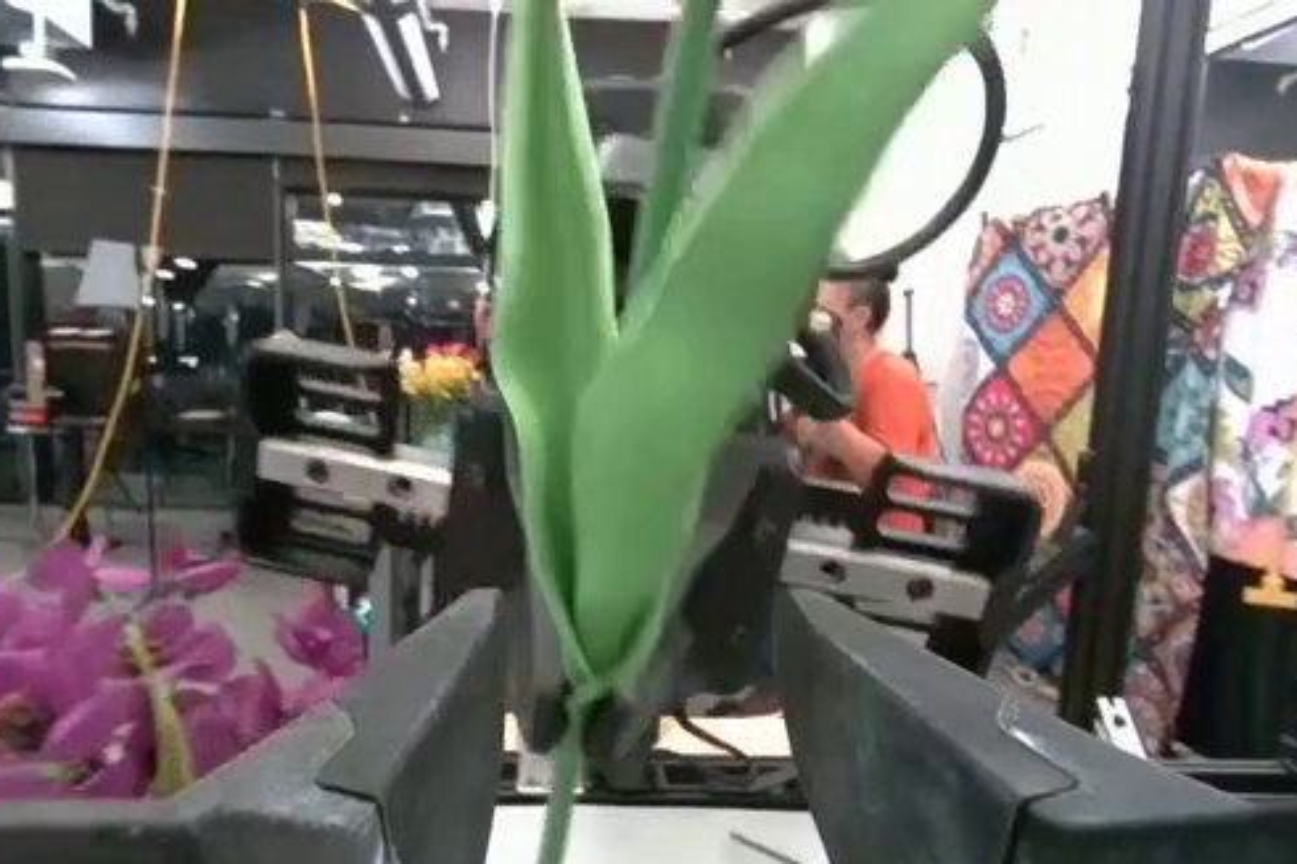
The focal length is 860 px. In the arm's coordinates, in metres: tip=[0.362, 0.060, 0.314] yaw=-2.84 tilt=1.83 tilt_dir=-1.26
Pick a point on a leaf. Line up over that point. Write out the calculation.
Leaf: at (717, 315)
Spot straight below the gripper: (642, 633)
Offset right in the picture ≈ 0.004 m
Offset up in the picture ≈ -0.016 m (measured parallel to the ground, though from here the point appears above the landing spot)
Picture right, in the arm's axes = (cos(yaw), sin(yaw)) = (cos(-2.84), sin(-2.84)) = (-0.955, -0.297)
Picture up, in the arm's axes = (-sin(yaw), cos(yaw)) = (0.297, -0.955)
Move = offset right × picture right + offset up × picture up = 0.004 × (-0.955, -0.297) + (-0.016) × (0.297, -0.955) = (-0.009, 0.014) m
Target = tip + move = (0.362, 0.060) + (-0.009, 0.014) = (0.353, 0.074) m
Distance to move = √((-0.009)² + 0.014²) = 0.017 m
Lined up to begin with (within 0.02 m)? 0.017 < 0.02, so yes
